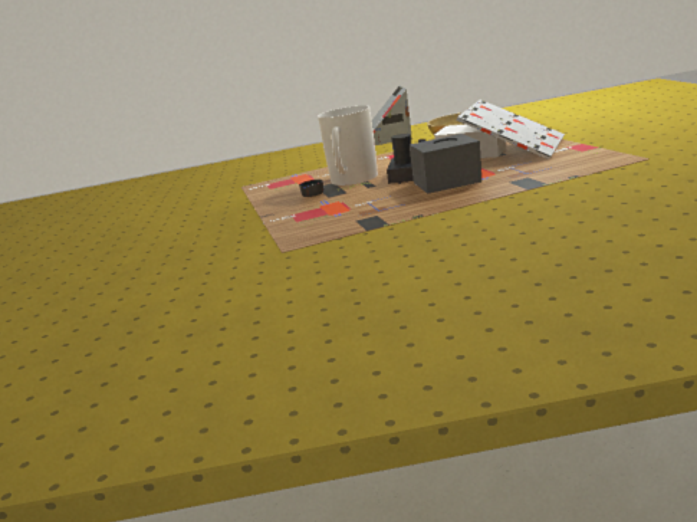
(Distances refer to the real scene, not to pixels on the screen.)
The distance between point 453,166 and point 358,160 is 17 cm.
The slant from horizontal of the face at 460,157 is 90 deg.
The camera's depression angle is 21 deg.
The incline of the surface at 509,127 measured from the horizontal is 27 deg.
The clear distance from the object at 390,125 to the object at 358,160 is 20 cm.
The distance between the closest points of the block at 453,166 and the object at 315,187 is 14 cm.
